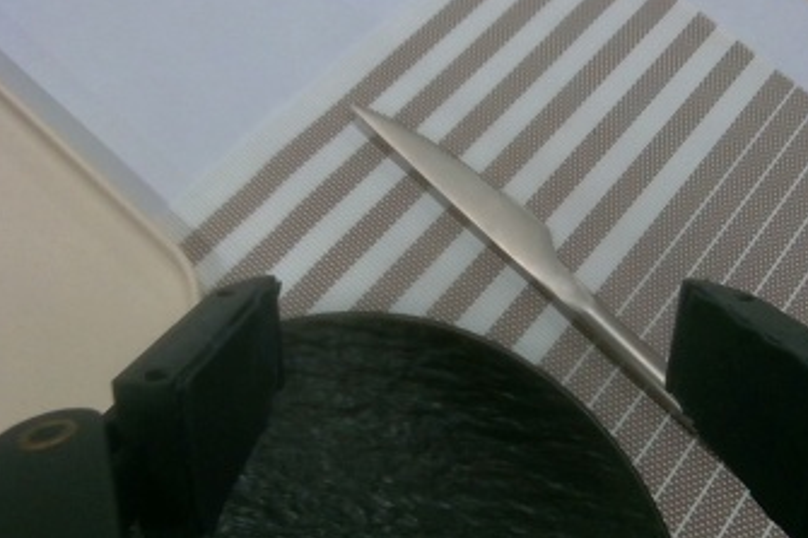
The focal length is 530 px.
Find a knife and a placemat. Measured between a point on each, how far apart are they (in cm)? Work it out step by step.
Knife: at (502, 220), depth ~ 22.1 cm
Placemat: at (691, 172), depth ~ 23.4 cm
Offset across the image ~ 8.9 cm
Depth offset = 23.4 - 22.1 = 1.3 cm
Distance = sqrt(offset across the image**2 + depth offset**2) = sqrt(8.9**2 + 1.3**2) = 9.0 cm
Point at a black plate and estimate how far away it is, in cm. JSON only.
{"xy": [432, 454], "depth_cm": 18.0}
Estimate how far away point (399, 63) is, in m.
0.241
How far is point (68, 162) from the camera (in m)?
0.213
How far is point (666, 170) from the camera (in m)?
0.234
